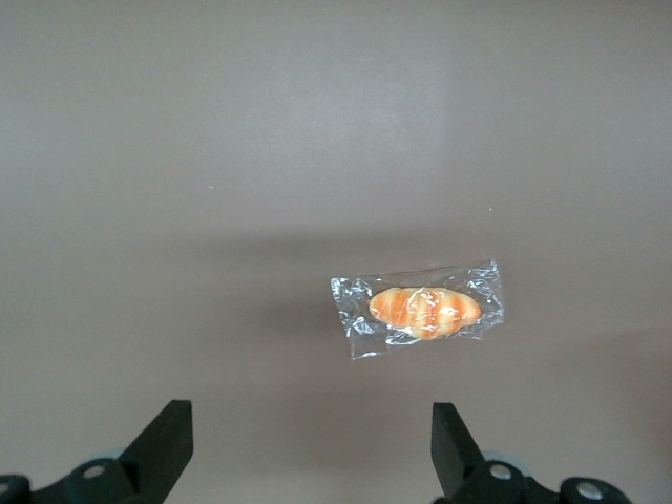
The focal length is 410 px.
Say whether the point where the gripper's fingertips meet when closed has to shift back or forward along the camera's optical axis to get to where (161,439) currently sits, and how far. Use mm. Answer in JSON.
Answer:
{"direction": "back", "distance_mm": 41}

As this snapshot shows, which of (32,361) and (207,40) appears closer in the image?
(207,40)

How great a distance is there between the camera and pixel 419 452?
0.549 metres

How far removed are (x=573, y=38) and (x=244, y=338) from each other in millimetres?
514

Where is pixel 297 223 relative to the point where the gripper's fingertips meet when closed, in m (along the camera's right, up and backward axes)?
(-0.037, 0.094, -0.320)

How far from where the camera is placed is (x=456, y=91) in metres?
0.455

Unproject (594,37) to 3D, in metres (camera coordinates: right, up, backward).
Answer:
(0.281, 0.242, -0.444)

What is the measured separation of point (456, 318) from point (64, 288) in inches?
18.70

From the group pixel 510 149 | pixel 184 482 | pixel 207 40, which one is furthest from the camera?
pixel 184 482

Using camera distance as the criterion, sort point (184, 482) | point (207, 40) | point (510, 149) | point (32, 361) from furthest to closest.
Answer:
point (184, 482), point (32, 361), point (510, 149), point (207, 40)

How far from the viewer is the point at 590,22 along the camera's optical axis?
441 millimetres

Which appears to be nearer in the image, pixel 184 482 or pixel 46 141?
pixel 46 141

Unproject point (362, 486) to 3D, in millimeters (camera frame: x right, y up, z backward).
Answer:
(33, -316, -559)

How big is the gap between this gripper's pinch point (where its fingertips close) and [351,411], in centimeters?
40.1

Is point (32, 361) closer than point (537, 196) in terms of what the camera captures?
No

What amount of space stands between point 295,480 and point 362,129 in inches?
18.42

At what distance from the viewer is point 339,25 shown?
1.439 ft

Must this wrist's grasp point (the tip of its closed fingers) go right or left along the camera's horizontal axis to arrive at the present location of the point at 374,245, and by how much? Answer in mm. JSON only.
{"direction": "right", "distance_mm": 55}

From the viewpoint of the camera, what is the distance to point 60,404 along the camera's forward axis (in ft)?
1.729

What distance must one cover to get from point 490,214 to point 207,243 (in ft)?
1.116

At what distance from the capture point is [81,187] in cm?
47.2

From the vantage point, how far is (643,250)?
19.50 inches

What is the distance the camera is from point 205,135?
1.513 ft

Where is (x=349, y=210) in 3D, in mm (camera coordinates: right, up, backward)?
(12, 56, -481)

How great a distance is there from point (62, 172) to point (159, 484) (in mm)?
468

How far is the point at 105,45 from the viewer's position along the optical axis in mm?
440

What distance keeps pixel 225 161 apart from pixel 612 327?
522 millimetres
